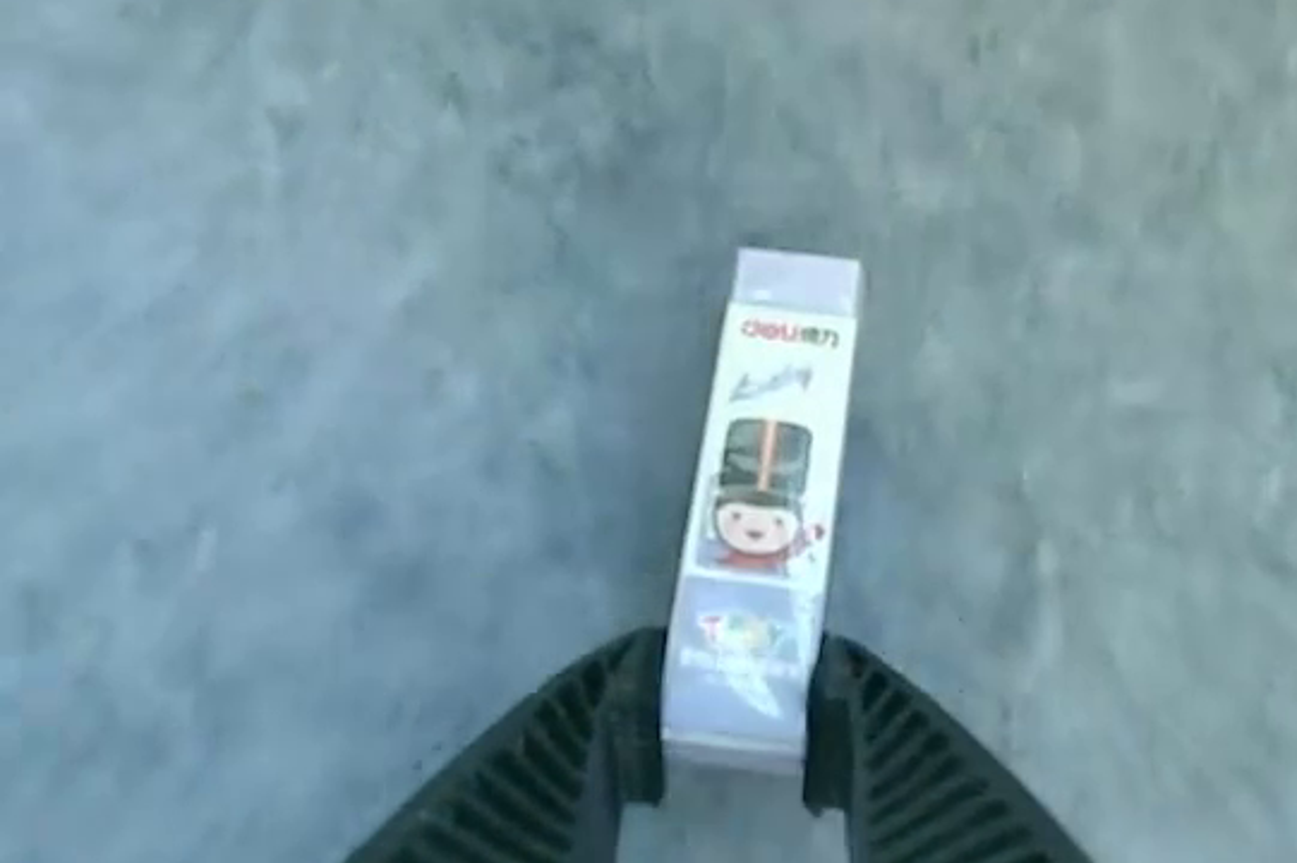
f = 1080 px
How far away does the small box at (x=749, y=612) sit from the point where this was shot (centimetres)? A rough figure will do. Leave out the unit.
12
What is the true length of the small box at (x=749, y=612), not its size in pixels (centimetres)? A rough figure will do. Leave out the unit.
6
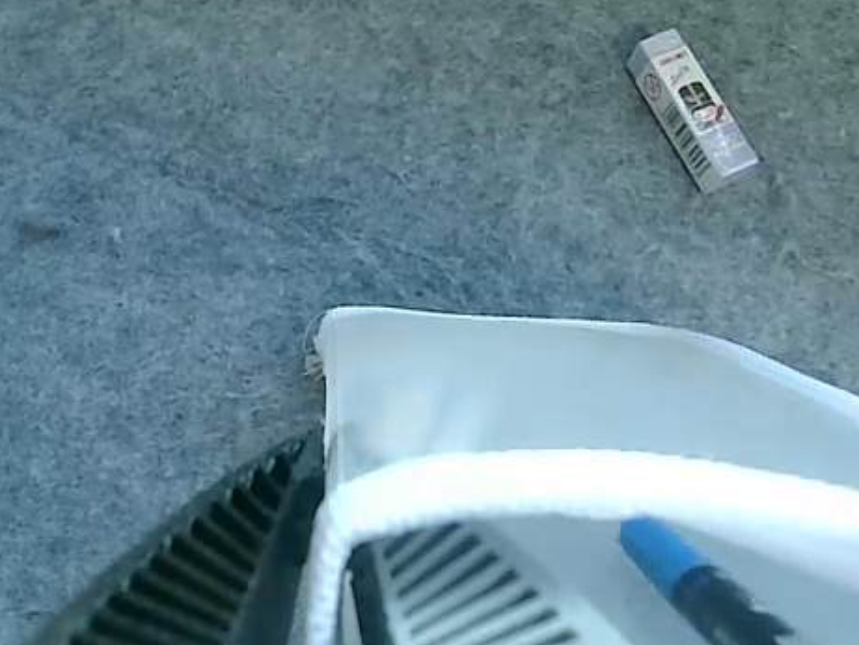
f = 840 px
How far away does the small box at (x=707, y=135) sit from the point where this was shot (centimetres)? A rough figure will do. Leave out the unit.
29
